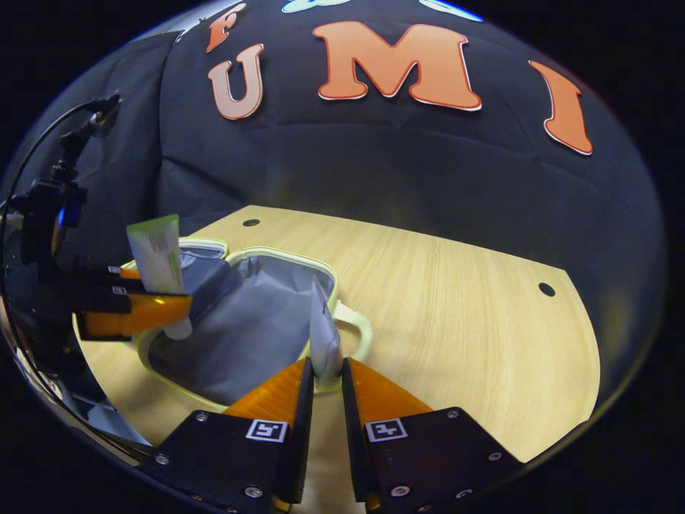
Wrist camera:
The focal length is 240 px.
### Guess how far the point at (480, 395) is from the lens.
Around 21.5 cm.

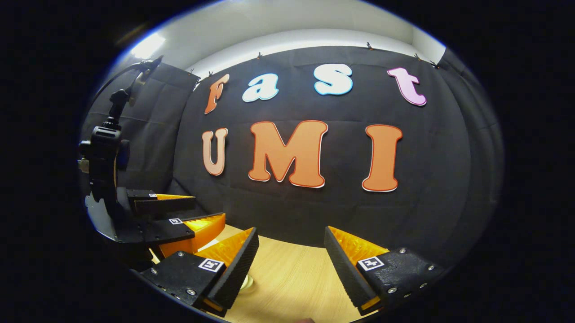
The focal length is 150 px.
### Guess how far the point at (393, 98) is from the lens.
Around 38.9 cm.

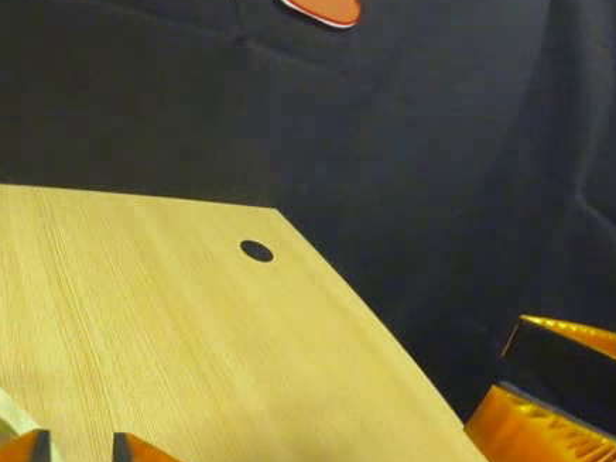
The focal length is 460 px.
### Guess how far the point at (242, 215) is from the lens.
Around 78.9 cm.

